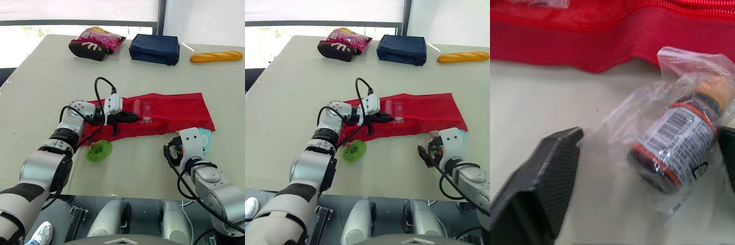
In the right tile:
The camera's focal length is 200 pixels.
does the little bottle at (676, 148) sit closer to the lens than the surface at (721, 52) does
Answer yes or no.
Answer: yes
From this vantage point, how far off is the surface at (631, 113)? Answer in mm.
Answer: It's 104 mm away.
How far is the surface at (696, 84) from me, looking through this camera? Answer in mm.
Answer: 93 mm or so.
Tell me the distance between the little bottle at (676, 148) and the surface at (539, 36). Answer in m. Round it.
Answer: Around 0.12 m, point to point.
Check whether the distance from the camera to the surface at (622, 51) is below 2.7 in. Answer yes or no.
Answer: no
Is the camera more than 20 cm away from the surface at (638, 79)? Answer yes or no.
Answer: no
